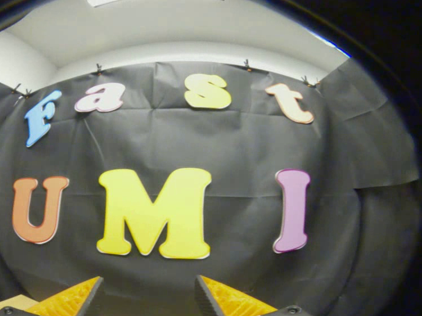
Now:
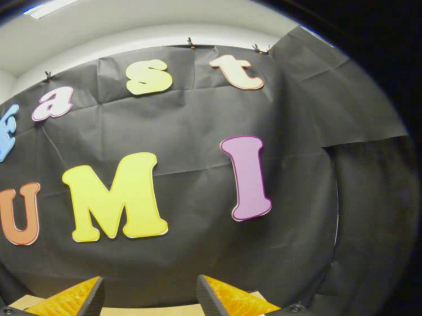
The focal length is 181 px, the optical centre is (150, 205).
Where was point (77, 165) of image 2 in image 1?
[120, 167]
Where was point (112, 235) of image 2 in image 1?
[145, 251]
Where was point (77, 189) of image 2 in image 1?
[115, 194]
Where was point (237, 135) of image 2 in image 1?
[289, 168]
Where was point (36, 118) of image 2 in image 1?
[79, 109]
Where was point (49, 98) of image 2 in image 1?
[97, 91]
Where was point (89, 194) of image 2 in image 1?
[128, 202]
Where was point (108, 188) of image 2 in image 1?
[153, 199]
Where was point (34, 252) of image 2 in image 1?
[44, 252]
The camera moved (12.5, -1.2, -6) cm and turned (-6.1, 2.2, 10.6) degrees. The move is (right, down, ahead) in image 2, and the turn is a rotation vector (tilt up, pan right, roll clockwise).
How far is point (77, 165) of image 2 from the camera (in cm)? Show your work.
Same point in image 1: (120, 167)
Lens distortion: too large to triangulate
Estimated depth ≈ 66.2 cm
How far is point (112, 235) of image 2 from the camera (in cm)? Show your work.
Same point in image 1: (145, 251)
Lens distortion: too large to triangulate
Estimated depth ≈ 63.3 cm
